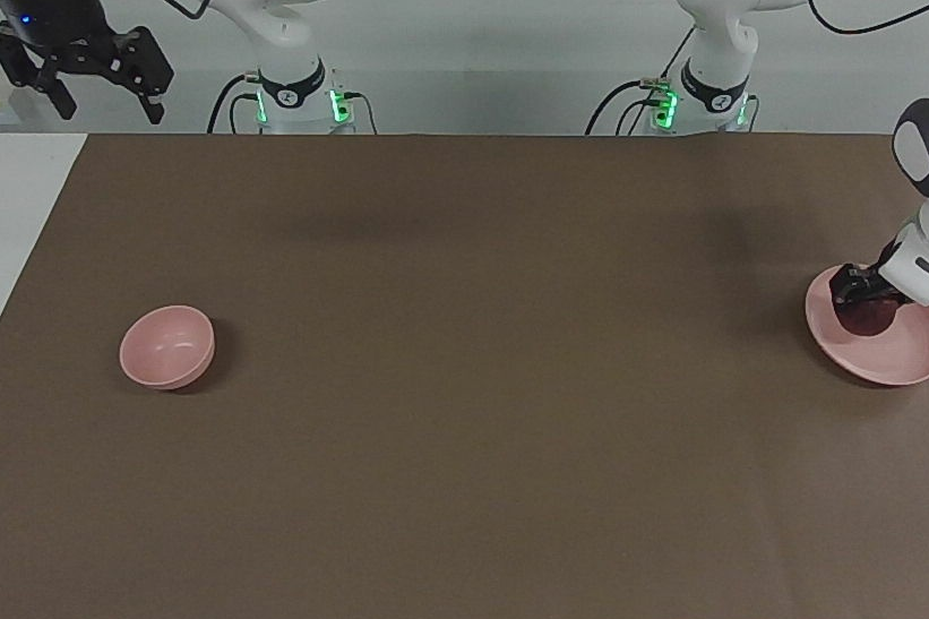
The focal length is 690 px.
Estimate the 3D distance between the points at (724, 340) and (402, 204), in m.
0.546
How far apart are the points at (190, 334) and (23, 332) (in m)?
0.247
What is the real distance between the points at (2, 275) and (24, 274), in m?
0.032
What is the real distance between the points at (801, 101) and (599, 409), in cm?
149.0
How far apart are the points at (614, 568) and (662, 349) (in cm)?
31.0
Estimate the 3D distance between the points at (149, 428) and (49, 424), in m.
0.131
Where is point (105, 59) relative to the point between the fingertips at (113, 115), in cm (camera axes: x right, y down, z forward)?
3.3, -3.6, -7.4
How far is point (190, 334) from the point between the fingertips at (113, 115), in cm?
36.7
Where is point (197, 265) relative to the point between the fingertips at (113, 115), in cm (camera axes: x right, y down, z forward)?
-6.5, 15.5, 35.9
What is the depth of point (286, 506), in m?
0.856
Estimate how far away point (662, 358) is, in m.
0.986
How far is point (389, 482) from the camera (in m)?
0.876
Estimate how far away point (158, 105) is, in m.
0.691
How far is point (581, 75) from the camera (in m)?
1.942
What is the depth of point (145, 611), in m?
0.786
